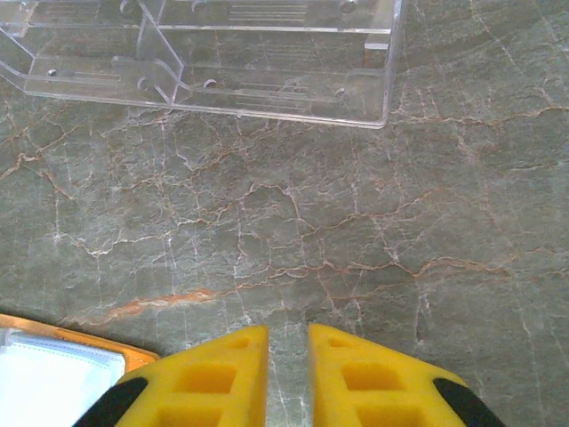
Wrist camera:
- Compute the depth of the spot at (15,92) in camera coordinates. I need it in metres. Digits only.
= 0.196
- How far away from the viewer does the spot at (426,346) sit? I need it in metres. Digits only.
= 0.121
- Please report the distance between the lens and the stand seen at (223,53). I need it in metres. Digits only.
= 0.163
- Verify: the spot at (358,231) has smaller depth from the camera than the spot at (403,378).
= Nope.
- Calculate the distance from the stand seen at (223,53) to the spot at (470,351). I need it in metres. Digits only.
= 0.160
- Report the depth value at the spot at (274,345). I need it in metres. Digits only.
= 0.134
